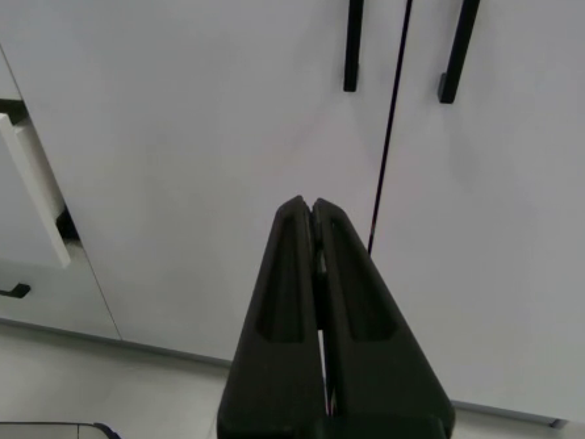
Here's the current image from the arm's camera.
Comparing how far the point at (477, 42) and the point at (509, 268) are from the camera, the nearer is the point at (477, 42).
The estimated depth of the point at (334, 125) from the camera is 16.7 inches.
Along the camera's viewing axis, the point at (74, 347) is 31.8 inches out.
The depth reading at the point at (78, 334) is 32.5 inches.
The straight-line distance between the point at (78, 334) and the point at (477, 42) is 32.6 inches.
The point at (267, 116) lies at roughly 16.9 inches from the camera.
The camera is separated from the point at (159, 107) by 17.3 inches.
